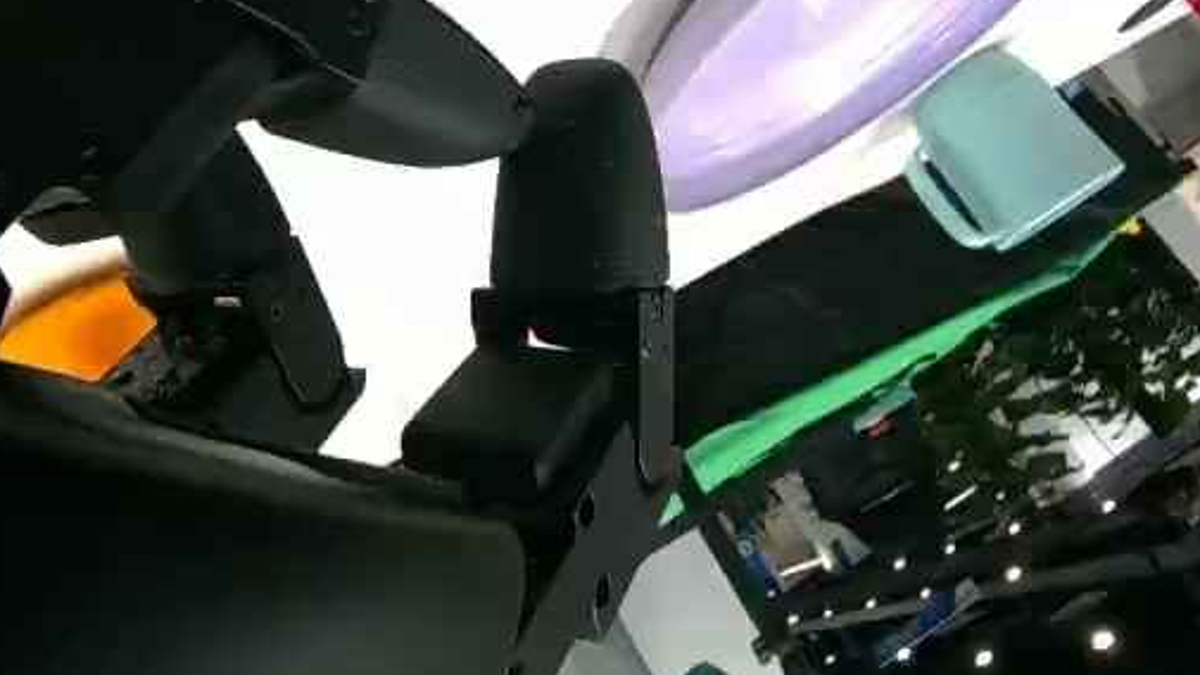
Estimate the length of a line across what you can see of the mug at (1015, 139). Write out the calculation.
Real span ~ 9.4 cm
Endpoints: (931, 218), (1062, 96)
Apparent span = sqrt((1062 - 931)**2 + (218 - 96)**2) = 179 px
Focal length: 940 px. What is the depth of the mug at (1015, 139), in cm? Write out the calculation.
Depth = focal length * real span / apparent span = 940 * 9.4 / 179 = 49.4 cm
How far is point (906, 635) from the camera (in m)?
4.845
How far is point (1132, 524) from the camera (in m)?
4.328
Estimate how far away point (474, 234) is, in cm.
35.9
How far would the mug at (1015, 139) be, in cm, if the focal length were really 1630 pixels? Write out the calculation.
Depth = focal length * real span / apparent span = 1630 * 9.4 / 179 = 85.6 cm
